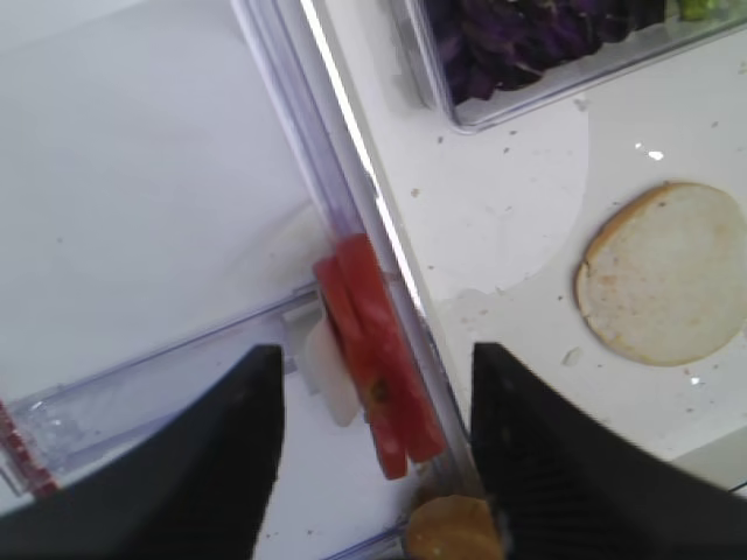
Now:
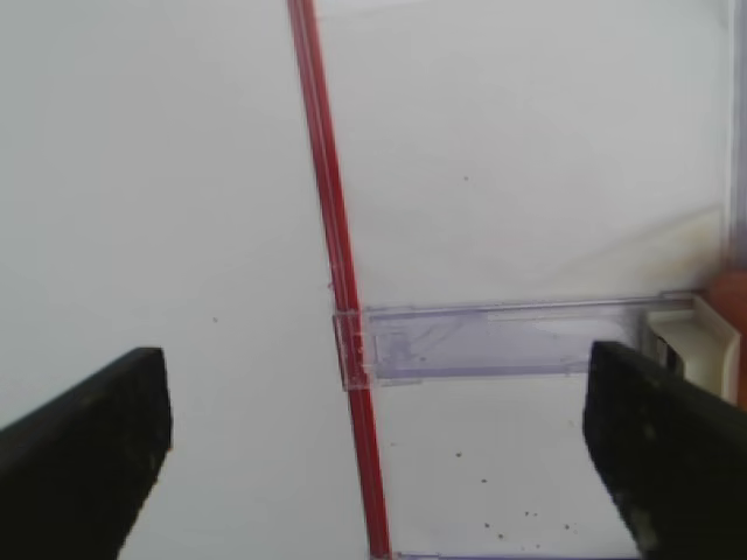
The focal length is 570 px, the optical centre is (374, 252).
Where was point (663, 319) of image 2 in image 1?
[296, 316]
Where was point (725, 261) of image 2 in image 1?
[336, 246]
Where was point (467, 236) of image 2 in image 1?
[85, 296]
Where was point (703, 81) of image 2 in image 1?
[245, 92]
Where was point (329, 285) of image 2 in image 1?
out of view
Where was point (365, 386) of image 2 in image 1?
[46, 482]
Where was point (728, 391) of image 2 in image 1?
[340, 369]
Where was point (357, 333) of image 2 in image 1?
[11, 432]
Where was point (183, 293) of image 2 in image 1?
out of view
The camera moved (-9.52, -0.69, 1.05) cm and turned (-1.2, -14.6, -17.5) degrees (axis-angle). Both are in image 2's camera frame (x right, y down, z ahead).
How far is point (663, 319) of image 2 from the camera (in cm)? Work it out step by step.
In image 1: (296, 316)
Lens distortion: small
Corrected for the turn = (296, 316) rotated by (1.2, 14.6, 17.5) degrees = (426, 300)
Disparity in x = 426 - 663 = -237 px
Pixels from centre = 426 - 374 = 52 px
Depth = (focal length · move right - pixels from centre · move ahead) / disparity = (570 · (-9.52) - 52 · 1.05) / (-237) = (-5426.4 - 54.6) / (-237) = -5481 / (-237) = 23.1 cm
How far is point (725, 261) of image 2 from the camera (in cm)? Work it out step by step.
In image 1: (336, 246)
Lens distortion: small
Corrected for the turn = (336, 246) rotated by (1.2, 14.6, 17.5) degrees = (486, 245)
Disparity in x = 486 - 725 = -239 px
Pixels from centre = 486 - 374 = 112 px
Depth = (focal length · move right - pixels from centre · move ahead) / disparity = (570 · (-9.52) - 112 · 1.05) / (-239) = (-5426.4 - 117.6) / (-239) = -5544 / (-239) = 23.2 cm
